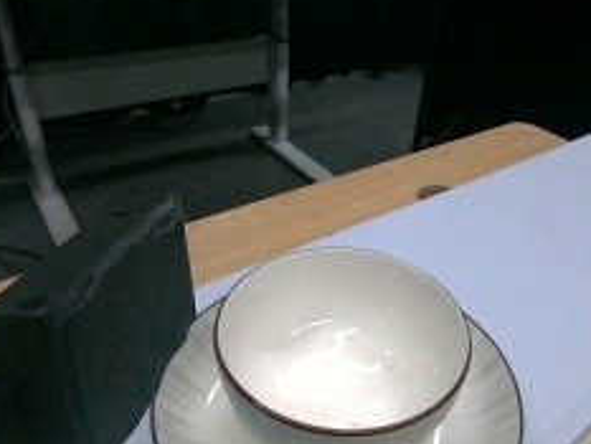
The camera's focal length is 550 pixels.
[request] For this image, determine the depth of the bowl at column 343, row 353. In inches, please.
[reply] It's 11.3 in away.
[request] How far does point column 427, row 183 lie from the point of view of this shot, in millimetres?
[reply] 551 mm or so.
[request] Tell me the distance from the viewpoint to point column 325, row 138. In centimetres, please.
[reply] I'd estimate 212.9 cm.
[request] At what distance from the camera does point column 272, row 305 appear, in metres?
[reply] I'd estimate 0.284 m.
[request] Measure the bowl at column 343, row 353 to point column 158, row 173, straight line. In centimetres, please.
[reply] Roughly 168.4 cm in a straight line.
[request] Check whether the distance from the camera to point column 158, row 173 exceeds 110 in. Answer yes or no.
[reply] no
